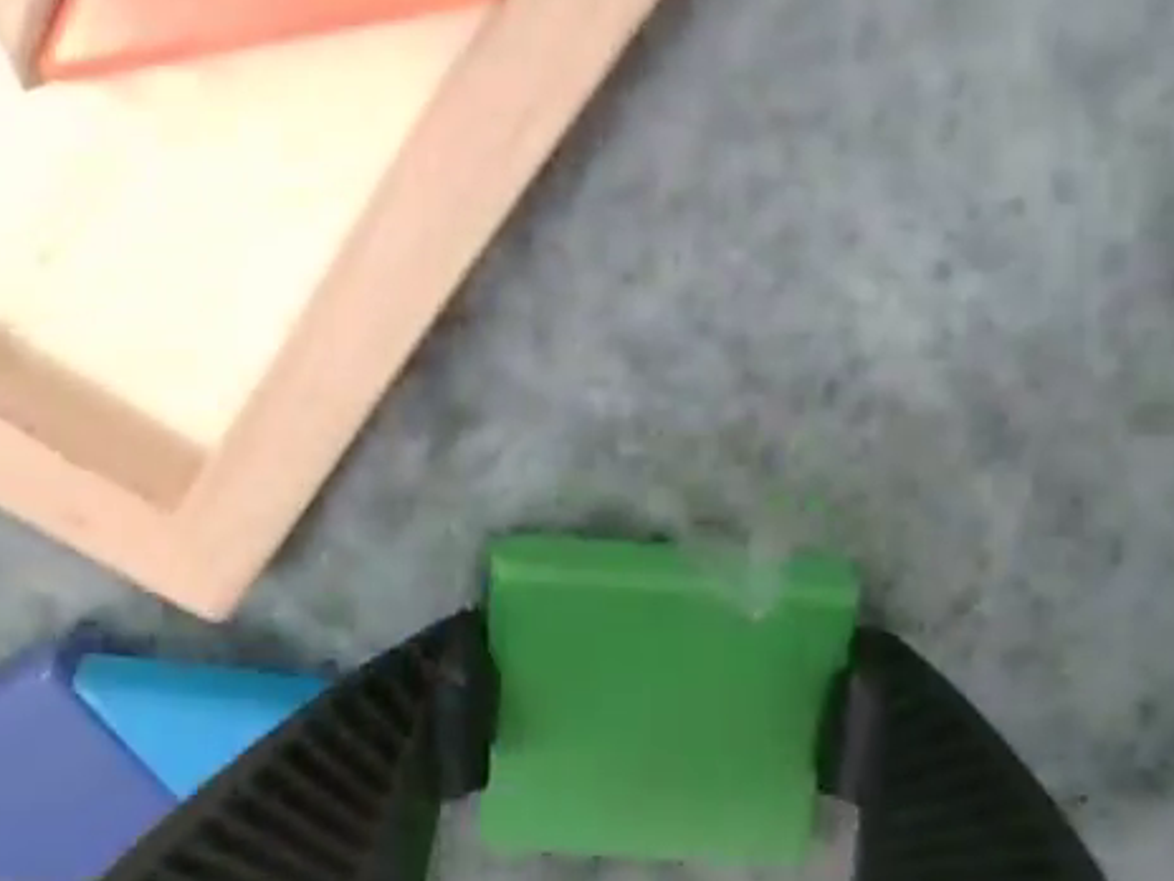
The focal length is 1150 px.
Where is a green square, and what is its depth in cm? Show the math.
Pixel: (659, 697)
Endpoints: (501, 693), (819, 709)
Span in pixels = √((819 − 501)² + (709 − 693)²) = 318 px
Real span ≈ 3.2 cm
Distance from the camera = focal length × real span / span in pixels = 1150 × 3.2 / 318 = 11.6 cm
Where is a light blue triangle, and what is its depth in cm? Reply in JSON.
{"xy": [188, 717], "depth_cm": 11.9}
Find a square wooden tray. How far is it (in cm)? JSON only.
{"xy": [142, 363], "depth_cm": 10.6}
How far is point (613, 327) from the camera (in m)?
0.104
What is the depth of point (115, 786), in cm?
12.4
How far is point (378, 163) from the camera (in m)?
0.096
